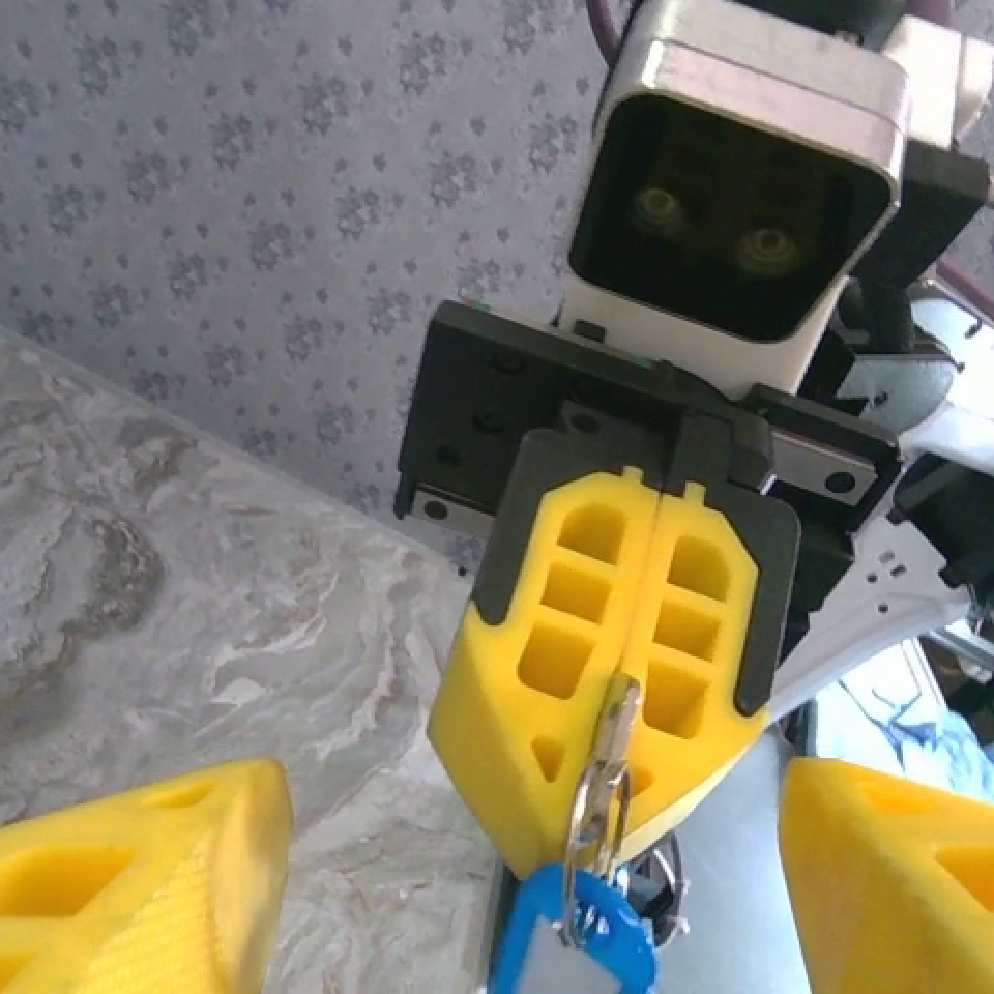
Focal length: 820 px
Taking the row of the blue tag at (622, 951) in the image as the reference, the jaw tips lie above it.
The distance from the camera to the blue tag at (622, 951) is 11.1 centimeters.
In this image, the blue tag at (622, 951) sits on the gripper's right.
